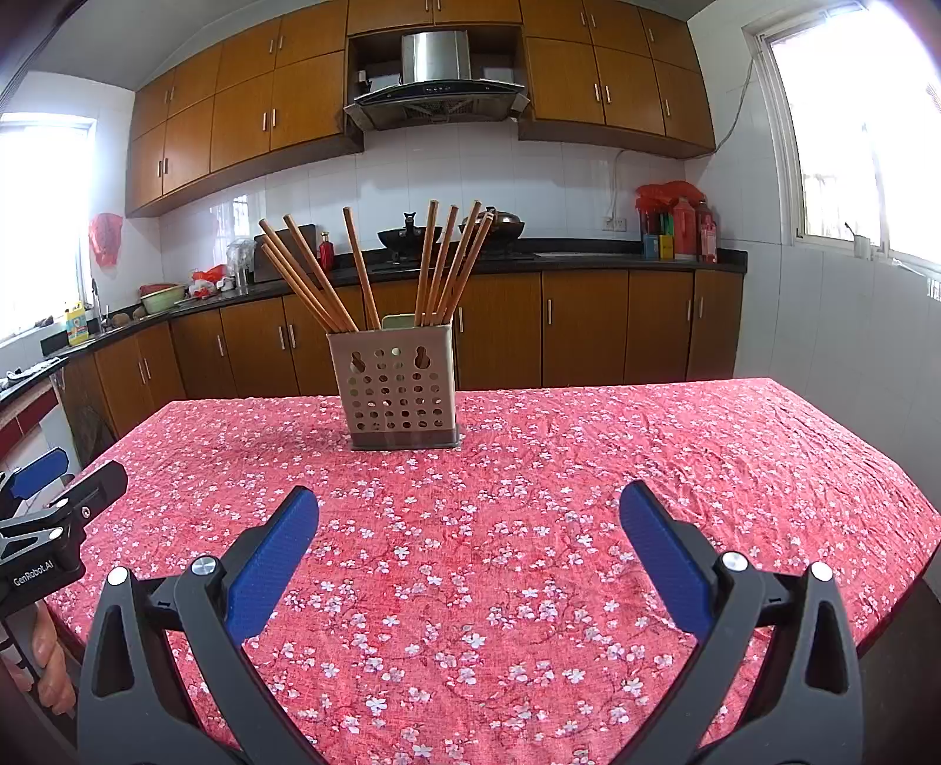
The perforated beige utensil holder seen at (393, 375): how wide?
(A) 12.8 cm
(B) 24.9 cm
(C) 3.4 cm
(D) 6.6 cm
A
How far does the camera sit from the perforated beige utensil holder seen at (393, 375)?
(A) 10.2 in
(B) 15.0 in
B
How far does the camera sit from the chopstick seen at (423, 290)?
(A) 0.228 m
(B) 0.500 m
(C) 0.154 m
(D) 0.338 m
D
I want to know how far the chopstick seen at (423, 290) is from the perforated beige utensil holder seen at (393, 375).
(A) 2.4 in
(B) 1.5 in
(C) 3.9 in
C
